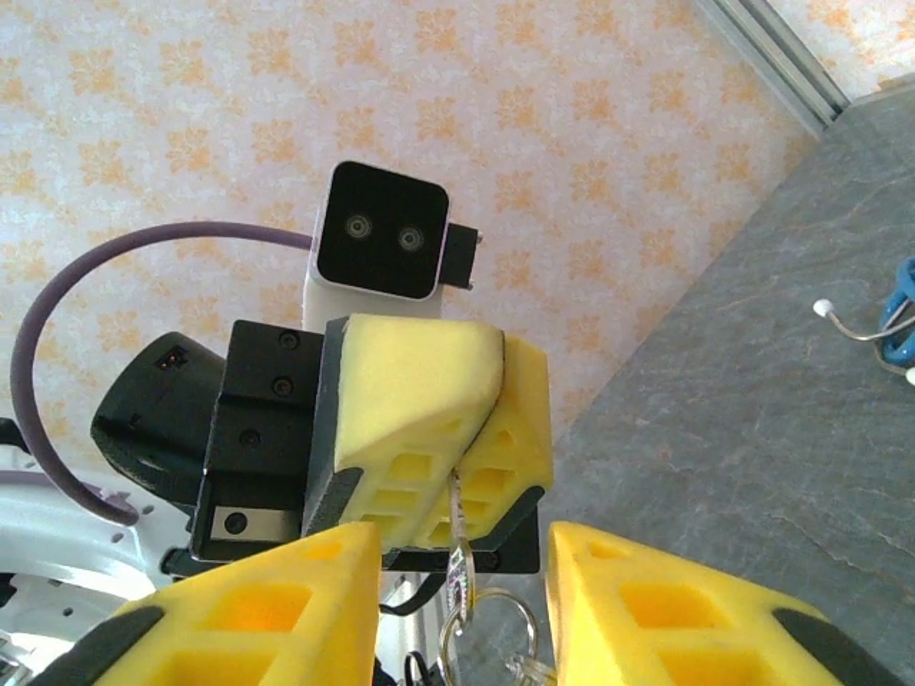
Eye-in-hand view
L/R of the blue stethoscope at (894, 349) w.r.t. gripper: right
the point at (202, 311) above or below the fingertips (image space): above
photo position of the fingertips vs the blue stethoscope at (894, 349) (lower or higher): lower
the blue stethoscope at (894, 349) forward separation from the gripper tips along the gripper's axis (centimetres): 23.7
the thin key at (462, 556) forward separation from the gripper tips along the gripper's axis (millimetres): 9
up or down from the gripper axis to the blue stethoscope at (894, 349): down
